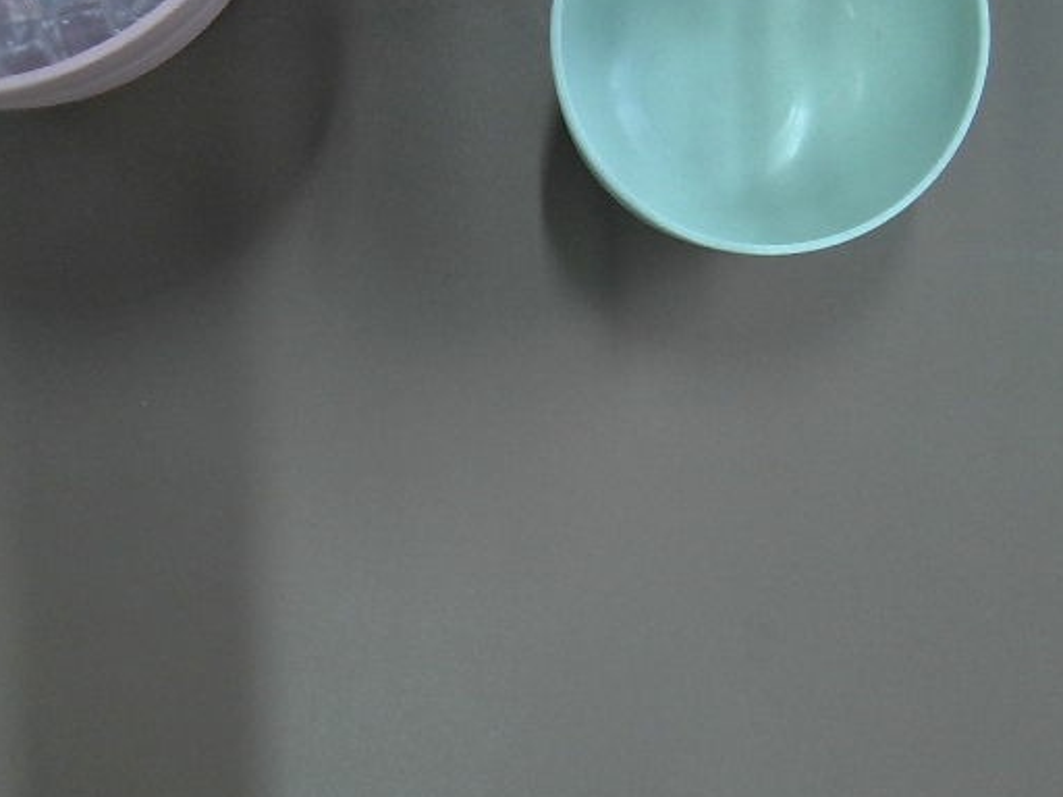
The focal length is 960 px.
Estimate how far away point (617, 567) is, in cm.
35.9
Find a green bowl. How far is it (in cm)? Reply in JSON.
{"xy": [769, 86], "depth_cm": 34.8}
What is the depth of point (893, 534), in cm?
36.0
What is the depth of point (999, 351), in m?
0.36
